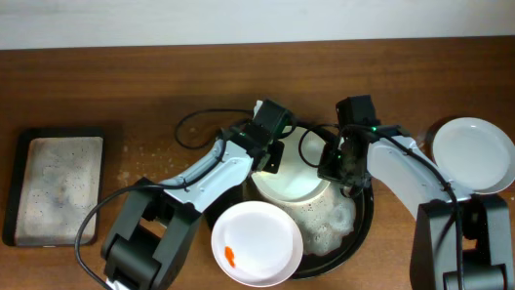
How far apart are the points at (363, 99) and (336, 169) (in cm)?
15.3
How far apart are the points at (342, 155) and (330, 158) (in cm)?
5.4
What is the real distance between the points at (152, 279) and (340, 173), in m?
0.44
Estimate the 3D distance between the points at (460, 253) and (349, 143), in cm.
24.2
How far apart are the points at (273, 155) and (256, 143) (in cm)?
18.1
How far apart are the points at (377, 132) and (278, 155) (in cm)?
24.2
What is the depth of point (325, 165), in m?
0.85
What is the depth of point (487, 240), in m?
0.51
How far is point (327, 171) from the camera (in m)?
0.85
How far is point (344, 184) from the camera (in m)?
0.86
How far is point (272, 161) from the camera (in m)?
0.88
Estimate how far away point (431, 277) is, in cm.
48.8
